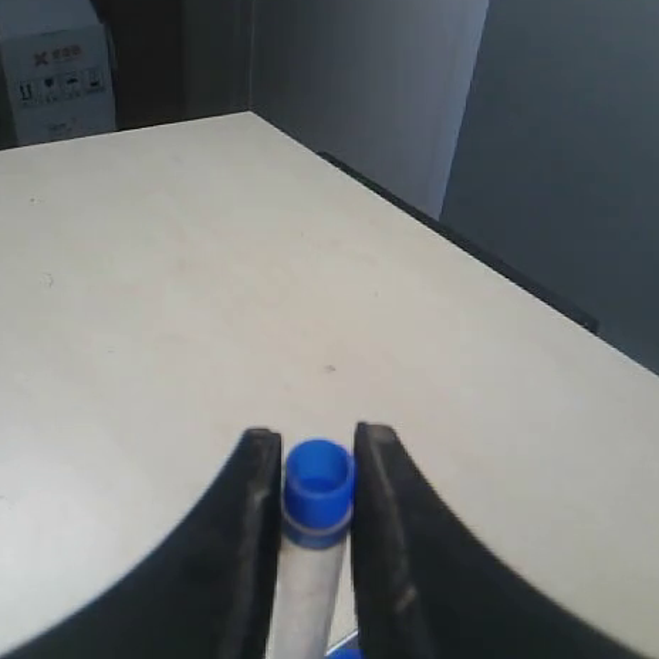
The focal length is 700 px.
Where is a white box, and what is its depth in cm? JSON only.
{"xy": [47, 64], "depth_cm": 128.2}
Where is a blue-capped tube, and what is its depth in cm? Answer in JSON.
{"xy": [317, 493], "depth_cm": 11.5}
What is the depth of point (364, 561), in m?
0.100
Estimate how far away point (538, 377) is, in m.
0.475
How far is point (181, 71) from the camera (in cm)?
163.8
